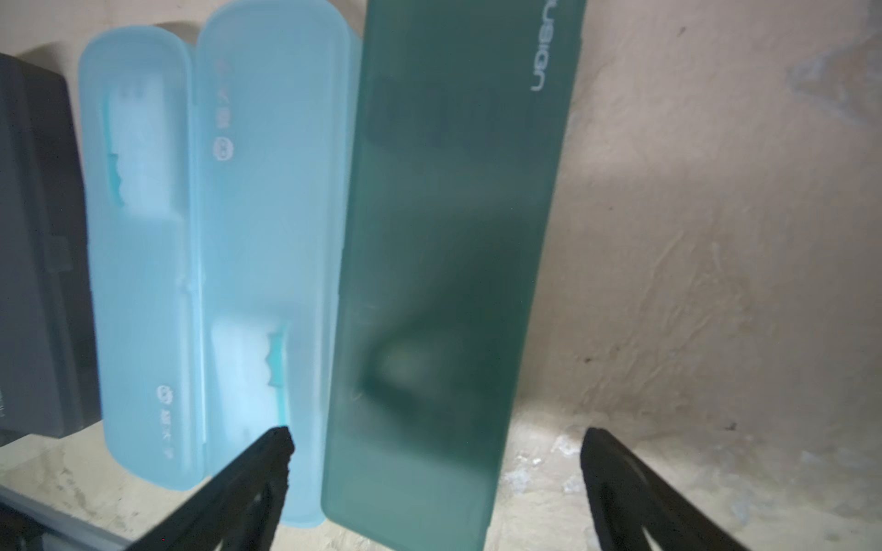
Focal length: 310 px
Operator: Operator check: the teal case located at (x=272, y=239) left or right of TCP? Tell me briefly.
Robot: Left, that's it.
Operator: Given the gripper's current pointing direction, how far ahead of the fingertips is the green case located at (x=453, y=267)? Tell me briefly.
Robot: Looks like 3.8 centimeters.
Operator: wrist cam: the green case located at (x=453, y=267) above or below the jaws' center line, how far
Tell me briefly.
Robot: Just 4.0 centimeters up.
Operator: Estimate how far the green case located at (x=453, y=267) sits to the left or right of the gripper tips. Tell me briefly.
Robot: Something like 0.5 centimeters to the right.
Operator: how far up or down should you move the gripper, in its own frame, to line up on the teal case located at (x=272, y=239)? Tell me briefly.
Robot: Estimate: 4.0 centimeters up.
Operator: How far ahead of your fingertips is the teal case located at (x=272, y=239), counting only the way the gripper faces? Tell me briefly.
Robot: Around 6.4 centimeters forward.
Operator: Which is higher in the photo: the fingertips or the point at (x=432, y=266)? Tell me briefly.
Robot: The point at (x=432, y=266) is higher in the photo.
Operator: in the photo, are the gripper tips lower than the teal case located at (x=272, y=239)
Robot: Yes.
